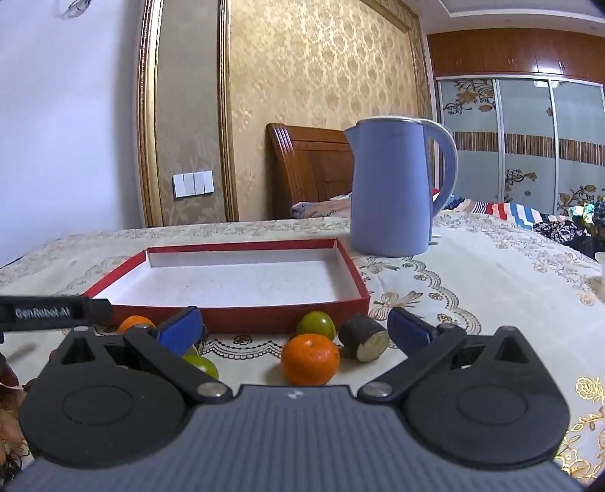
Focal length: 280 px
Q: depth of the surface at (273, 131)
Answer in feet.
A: 4.3 feet
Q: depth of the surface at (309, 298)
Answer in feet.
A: 1.1 feet
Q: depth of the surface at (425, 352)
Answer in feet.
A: 0.2 feet
